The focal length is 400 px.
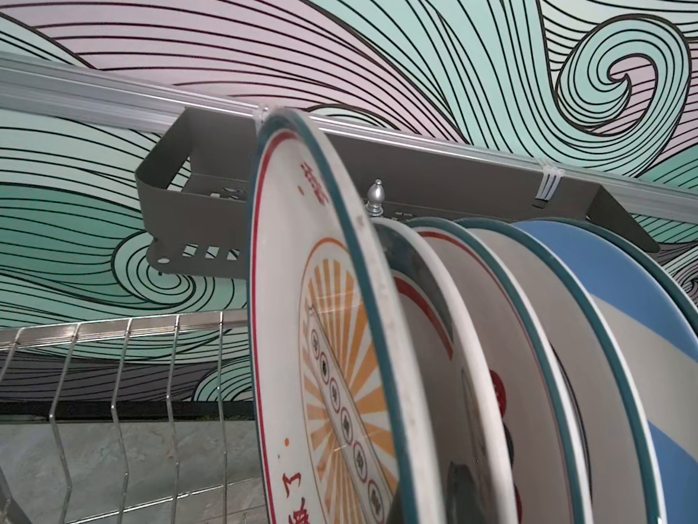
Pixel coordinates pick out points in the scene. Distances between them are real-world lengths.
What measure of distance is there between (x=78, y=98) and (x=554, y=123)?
1.398ft

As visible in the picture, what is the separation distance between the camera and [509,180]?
1.247 feet

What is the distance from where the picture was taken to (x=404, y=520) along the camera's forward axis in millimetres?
65

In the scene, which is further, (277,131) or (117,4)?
(117,4)

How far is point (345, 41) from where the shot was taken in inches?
13.87

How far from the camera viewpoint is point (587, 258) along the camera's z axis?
6.15 inches

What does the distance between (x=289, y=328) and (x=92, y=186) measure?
0.333 m

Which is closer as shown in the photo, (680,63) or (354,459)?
(354,459)

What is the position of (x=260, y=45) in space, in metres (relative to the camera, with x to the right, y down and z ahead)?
(-0.070, -0.171, 0.358)

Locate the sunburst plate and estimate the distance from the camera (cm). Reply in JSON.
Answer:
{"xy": [336, 401], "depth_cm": 16.6}

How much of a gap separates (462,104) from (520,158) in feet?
0.268

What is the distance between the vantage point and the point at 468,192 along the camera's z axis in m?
0.389

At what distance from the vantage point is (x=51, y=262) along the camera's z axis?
49.3cm

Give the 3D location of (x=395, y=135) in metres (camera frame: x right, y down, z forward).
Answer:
(0.048, -0.113, 0.382)

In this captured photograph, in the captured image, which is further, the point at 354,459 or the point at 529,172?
the point at 529,172

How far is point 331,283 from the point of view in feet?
0.513

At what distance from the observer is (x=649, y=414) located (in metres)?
0.126

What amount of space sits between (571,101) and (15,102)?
486 millimetres
